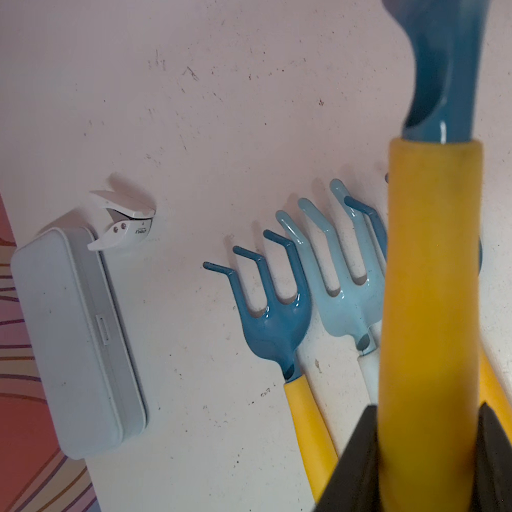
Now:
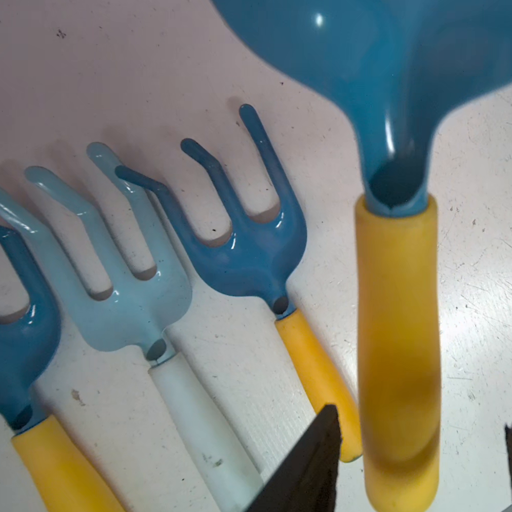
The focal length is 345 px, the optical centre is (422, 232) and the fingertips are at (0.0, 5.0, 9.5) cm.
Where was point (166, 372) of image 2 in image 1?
[368, 362]
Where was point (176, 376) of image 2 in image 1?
[374, 367]
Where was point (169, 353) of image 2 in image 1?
[371, 347]
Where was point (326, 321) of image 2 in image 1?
[499, 346]
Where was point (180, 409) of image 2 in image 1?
[374, 394]
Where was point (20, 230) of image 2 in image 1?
[295, 241]
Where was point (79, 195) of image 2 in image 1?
[324, 218]
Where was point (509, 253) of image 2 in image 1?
out of view
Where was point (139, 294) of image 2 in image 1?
[355, 295]
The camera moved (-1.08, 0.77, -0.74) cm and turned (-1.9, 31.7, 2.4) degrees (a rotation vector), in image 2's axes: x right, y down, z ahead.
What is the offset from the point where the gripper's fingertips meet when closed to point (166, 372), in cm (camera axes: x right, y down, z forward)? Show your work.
Same point in image 1: (368, 362)
Lens distortion: small
Without the rotation = (368, 362) rotated by (1.9, -31.7, -2.4) degrees = (137, 392)
Parallax in x = 137 - 166 = -29 px
Pixels from centre = 137 - 422 = -285 px
Depth = (focal length * move right - pixels from centre * move ahead) / parallax = (345 * (-1.08) - (-285) * (-0.74)) / (-29) = (-372.6 - 210.9) / (-29) = -583.5 / (-29) = 20.1 cm
Right of the camera ~ -15.0 cm
Down from the camera ~ 7.7 cm
Offset = (right, down, depth) - fingertips = (-15.0, 7.7, 20.1) - (0.0, 5.0, 9.5) = (-15.0, 2.7, 10.6) cm
Would closing now pinch that exact spot? no
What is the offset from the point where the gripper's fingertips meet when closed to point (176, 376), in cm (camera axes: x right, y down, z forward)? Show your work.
Same point in image 1: (374, 367)
Lens distortion: small
Without the rotation = (374, 367) rotated by (1.9, -31.7, -2.4) degrees = (147, 396)
Parallax in x = 147 - 176 = -29 px
Pixels from centre = 147 - 422 = -275 px
Depth = (focal length * move right - pixels from centre * move ahead) / parallax = (345 * (-1.08) - (-275) * (-0.74)) / (-29) = (-372.6 - 203.5) / (-29) = -576.1 / (-29) = 19.9 cm
Right of the camera ~ -14.3 cm
Down from the camera ~ 7.8 cm
Offset = (right, down, depth) - fingertips = (-14.3, 7.8, 19.9) - (0.0, 5.0, 9.5) = (-14.3, 2.8, 10.4) cm
Would closing now pinch that exact spot? no
